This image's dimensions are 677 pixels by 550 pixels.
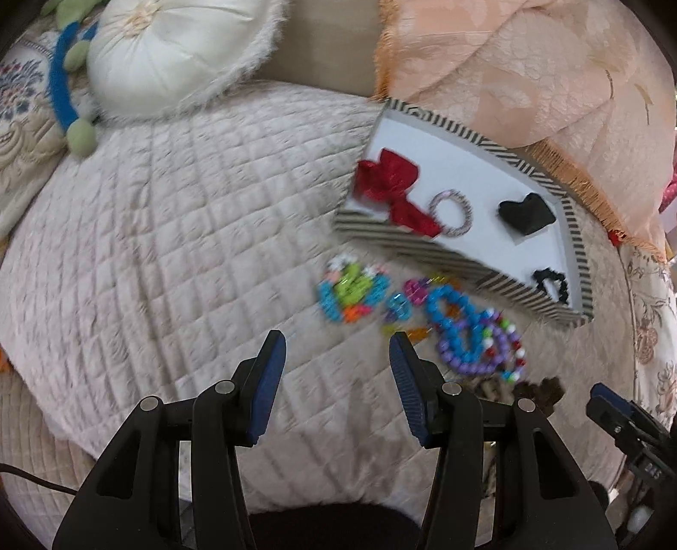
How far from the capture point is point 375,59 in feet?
0.910

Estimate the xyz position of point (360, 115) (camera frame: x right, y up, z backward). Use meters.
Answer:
(0.032, 0.229, -0.330)

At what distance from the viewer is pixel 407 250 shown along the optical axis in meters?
0.224

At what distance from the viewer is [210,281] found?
0.200 meters

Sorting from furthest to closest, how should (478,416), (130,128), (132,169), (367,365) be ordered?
(130,128)
(132,169)
(367,365)
(478,416)

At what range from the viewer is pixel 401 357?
100mm

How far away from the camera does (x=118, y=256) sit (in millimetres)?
190

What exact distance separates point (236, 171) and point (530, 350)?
14.38 inches

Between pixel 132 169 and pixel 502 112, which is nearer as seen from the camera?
pixel 132 169

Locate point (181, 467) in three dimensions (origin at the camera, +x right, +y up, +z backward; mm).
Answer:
(-121, -148, -136)

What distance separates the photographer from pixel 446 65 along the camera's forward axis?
27.0 centimetres

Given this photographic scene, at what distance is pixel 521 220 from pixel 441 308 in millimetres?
159

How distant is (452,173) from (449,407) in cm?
30.6

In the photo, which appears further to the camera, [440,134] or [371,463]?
[440,134]

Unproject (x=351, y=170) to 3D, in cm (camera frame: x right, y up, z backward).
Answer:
(1.5, 11.5, -27.5)

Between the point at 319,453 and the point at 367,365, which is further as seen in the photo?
the point at 367,365

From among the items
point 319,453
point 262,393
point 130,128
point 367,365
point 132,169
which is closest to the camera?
point 262,393

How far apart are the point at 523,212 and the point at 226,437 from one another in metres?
0.340

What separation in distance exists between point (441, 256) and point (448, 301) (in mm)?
40

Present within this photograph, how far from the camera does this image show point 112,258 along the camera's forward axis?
188 millimetres

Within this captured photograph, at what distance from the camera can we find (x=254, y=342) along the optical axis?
18.4cm

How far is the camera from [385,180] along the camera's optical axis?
0.233 meters

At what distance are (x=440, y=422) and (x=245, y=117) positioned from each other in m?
0.382
